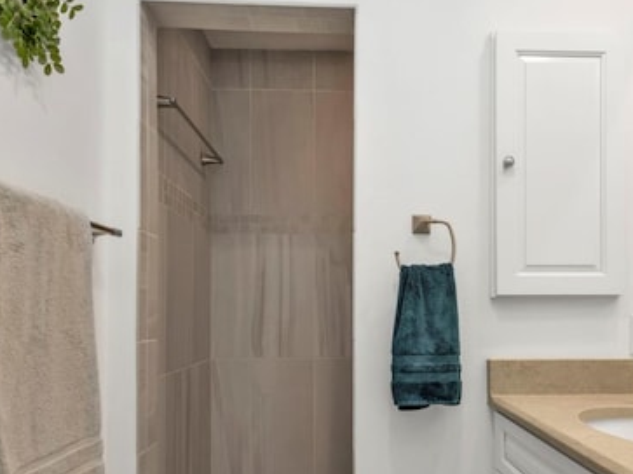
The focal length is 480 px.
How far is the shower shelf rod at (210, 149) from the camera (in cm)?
198.5
